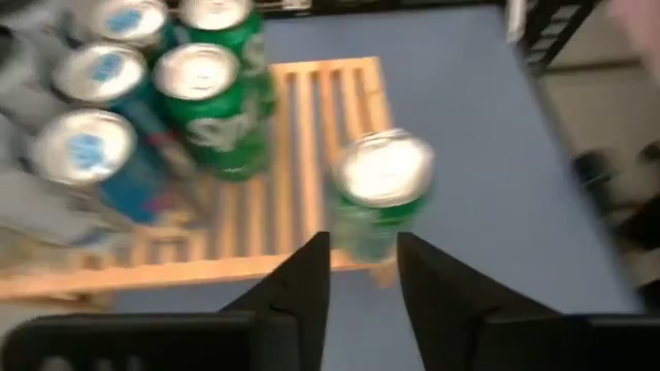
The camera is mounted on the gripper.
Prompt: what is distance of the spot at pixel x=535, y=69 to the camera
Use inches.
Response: The distance between the lens and the spot at pixel x=535, y=69 is 24.4 in.

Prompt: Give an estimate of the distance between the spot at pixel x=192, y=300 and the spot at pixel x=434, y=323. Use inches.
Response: The spot at pixel x=192, y=300 and the spot at pixel x=434, y=323 are 17.7 in apart.

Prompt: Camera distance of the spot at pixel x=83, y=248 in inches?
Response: From the lens, the spot at pixel x=83, y=248 is about 9.8 in away.

